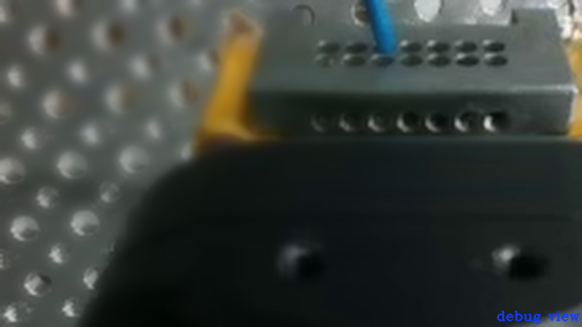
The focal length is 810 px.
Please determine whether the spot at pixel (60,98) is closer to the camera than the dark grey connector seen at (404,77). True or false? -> false
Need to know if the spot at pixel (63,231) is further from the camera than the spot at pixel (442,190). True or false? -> true
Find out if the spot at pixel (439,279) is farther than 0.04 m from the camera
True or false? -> true
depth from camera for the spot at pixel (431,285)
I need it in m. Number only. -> 0.073
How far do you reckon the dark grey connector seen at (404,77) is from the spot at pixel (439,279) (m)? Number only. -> 0.053
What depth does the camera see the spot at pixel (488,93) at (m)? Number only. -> 0.117
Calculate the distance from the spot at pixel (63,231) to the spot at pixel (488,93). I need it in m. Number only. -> 0.203
